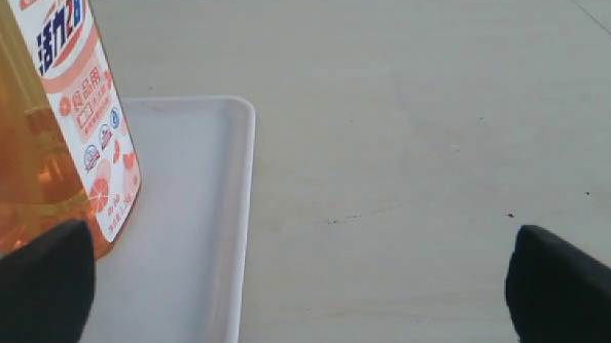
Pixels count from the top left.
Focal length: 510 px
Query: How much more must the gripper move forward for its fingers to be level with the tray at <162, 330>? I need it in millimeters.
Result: 116 millimeters.
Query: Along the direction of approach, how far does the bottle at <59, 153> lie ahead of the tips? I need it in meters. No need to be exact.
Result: 0.14 meters.
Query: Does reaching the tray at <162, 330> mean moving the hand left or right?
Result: Left.
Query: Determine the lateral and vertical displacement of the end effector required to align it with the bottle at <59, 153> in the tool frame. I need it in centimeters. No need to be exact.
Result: Left 13 centimeters, down 4 centimeters.
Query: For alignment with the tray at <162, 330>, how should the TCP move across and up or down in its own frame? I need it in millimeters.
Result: Left 77 millimeters, down 129 millimeters.
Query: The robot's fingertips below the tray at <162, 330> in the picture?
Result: No.
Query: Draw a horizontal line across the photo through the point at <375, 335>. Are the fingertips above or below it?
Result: Above.
